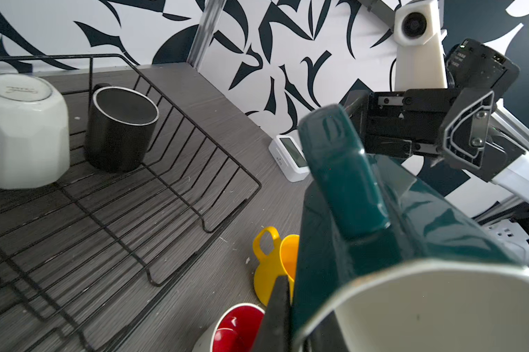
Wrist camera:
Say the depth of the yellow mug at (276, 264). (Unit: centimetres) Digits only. 35.9
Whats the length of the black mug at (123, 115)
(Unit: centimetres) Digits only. 12.4
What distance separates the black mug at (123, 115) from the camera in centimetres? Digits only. 32.7
